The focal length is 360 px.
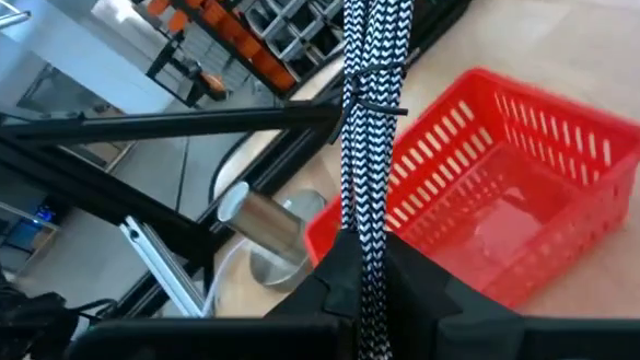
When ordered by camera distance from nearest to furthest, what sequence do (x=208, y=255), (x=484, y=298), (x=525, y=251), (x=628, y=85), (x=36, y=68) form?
(x=484, y=298) < (x=525, y=251) < (x=628, y=85) < (x=208, y=255) < (x=36, y=68)

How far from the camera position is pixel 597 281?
15.7cm

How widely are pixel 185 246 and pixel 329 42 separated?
5.670 feet

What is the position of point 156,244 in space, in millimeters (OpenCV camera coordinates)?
(-173, 68, 380)

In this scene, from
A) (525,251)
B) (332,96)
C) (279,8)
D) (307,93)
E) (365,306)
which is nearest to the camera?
(365,306)

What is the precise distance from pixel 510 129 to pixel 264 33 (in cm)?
195.7

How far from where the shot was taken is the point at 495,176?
0.222 meters

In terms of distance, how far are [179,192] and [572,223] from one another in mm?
3265

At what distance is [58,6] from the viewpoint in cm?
378.3

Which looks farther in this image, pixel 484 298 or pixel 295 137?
pixel 295 137

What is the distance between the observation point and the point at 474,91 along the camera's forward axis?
0.211m

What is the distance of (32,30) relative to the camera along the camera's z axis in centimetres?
385.5

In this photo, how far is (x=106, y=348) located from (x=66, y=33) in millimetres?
5005

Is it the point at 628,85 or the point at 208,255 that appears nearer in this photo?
the point at 628,85

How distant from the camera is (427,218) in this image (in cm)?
23.9

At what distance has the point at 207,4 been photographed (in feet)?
6.492

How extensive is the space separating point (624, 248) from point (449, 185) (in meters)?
0.100

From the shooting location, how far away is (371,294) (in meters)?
0.086

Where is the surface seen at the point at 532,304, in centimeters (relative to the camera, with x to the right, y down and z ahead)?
(10.5, 6.2, 17.0)

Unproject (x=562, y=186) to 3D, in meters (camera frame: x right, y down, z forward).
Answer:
(0.134, 0.004, 0.190)

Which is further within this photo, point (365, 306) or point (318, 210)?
point (318, 210)

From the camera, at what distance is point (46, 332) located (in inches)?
17.56

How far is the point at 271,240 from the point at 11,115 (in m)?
0.251
